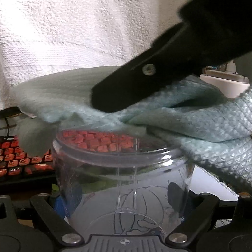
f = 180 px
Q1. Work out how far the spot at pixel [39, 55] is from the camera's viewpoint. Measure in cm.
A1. about 25.0 cm

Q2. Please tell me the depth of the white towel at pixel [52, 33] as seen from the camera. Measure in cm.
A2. about 25.5 cm

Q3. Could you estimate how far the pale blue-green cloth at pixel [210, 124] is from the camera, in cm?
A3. about 6.4 cm

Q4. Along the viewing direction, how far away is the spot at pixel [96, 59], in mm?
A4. about 324 mm

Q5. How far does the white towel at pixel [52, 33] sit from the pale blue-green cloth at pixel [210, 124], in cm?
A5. about 28.8 cm

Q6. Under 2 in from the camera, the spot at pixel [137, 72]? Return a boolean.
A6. false

